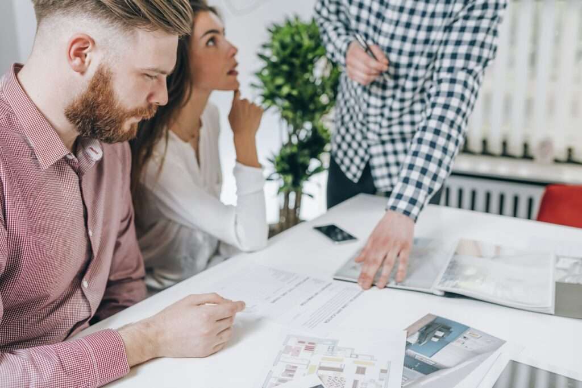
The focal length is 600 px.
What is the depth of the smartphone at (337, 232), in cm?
153.1
